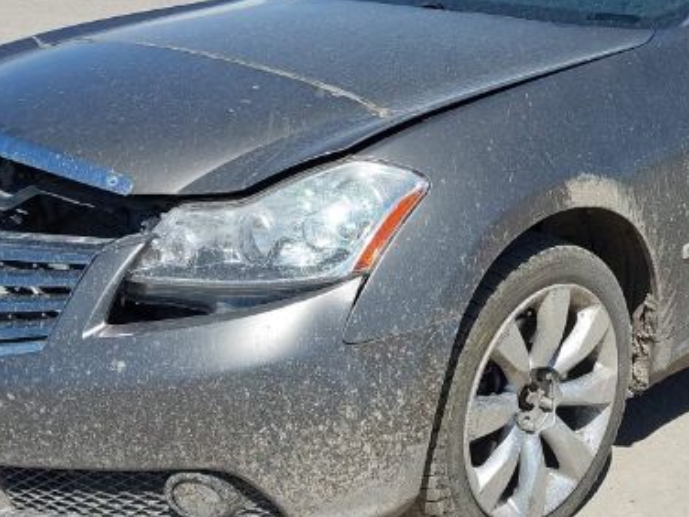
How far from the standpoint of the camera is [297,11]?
3797 millimetres

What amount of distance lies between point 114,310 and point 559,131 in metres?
1.10

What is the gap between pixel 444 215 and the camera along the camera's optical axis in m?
2.61

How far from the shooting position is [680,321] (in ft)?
10.9

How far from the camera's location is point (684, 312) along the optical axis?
3.32 metres

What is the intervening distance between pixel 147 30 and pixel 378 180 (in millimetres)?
1333

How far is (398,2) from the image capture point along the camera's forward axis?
3835 mm

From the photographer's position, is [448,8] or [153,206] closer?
[153,206]

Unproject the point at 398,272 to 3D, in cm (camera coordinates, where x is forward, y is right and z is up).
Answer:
(254, 11, -3)

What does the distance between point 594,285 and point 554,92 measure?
0.48 meters

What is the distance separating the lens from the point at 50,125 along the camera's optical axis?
2.87 metres

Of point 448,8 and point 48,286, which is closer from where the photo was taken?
point 48,286

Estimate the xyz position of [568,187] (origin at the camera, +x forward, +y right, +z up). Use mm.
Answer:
(2850, 522, 164)

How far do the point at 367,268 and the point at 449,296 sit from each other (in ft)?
0.67

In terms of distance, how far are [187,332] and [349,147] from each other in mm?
515

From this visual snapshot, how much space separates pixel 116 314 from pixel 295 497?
0.52m

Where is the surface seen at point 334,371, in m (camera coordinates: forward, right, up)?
(2.49, -0.02, -0.22)

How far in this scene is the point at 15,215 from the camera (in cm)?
292

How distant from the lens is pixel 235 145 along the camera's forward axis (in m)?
2.67

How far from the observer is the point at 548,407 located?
3003mm

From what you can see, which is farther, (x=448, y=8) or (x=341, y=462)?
(x=448, y=8)
